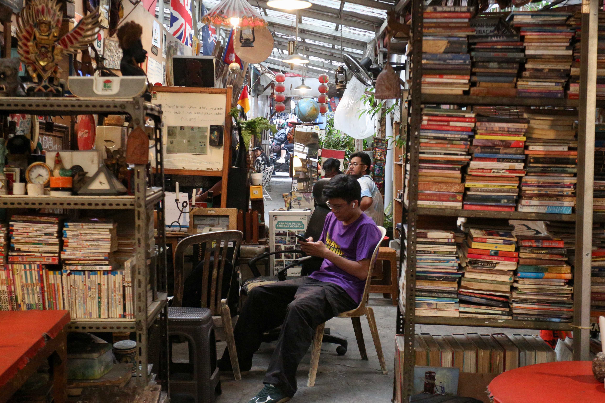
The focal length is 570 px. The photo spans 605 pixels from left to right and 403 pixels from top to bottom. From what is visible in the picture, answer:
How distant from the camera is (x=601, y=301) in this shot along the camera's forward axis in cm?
276

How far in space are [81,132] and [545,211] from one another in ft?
9.97

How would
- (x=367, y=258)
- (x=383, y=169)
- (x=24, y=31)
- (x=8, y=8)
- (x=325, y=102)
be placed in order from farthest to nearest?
1. (x=325, y=102)
2. (x=383, y=169)
3. (x=367, y=258)
4. (x=8, y=8)
5. (x=24, y=31)

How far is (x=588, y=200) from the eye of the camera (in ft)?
8.26

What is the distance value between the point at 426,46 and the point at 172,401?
2.48 meters

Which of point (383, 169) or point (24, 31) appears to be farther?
point (383, 169)

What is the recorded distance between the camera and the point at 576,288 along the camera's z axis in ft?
8.45

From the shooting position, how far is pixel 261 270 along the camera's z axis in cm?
518

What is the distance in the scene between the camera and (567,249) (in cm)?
277

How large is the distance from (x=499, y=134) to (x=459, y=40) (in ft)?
1.54

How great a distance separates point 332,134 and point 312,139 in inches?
99.1

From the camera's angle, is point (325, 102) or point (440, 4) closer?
point (440, 4)

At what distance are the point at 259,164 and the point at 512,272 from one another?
846 cm

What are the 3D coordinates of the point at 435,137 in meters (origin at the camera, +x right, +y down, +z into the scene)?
(0.62, -0.30, 2.66)

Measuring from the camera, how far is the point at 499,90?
2.63 m

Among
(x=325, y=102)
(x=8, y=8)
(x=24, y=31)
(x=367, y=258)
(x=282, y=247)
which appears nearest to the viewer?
(x=24, y=31)

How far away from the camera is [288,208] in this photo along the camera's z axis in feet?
18.5

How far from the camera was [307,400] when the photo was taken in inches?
137

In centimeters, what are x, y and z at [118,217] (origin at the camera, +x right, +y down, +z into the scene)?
(-86, 8, 271)

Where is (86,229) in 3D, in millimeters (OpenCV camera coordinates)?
(-928, 122, 2488)

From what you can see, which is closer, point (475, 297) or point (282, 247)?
point (475, 297)

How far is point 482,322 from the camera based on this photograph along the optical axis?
2670 millimetres

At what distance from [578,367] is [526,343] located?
711 mm
